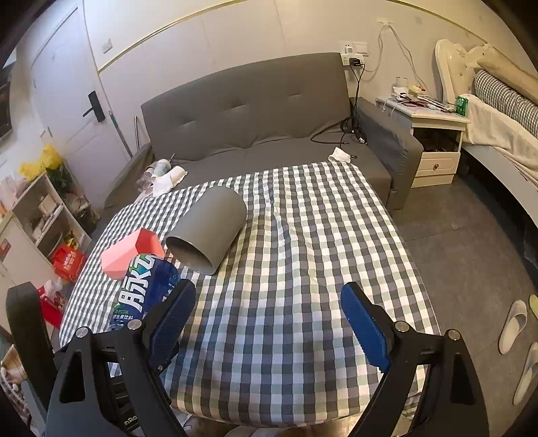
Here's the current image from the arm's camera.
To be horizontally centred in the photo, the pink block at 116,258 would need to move right.
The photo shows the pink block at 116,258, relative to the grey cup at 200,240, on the left.
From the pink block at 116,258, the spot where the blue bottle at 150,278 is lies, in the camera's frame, 9.5 cm to the right, 0.7 cm down and 5.2 cm back.
